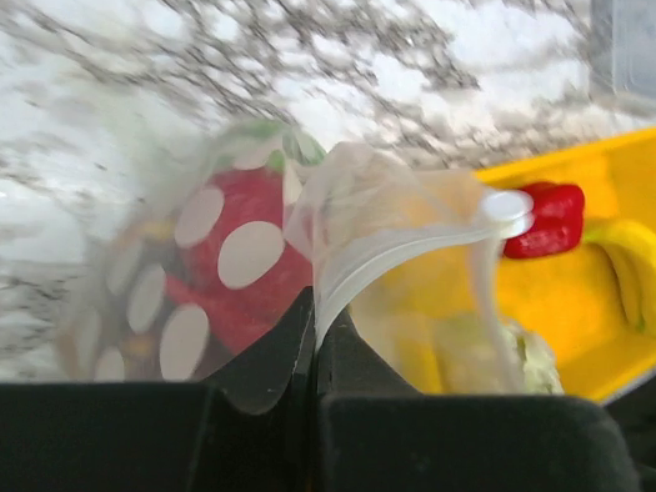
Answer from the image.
please estimate depth for pixel (26, 130) 0.31 meters.
please estimate depth for pixel (105, 125) 0.33 meters.
please estimate depth for pixel (266, 30) 0.39 meters.
please estimate depth for pixel (339, 314) 0.12 meters.
please estimate depth for pixel (605, 201) 0.57 meters.
please estimate depth for pixel (640, 142) 0.53 meters.
For the log: distance between pixel (26, 130) and pixel (266, 30)? 0.19 meters.
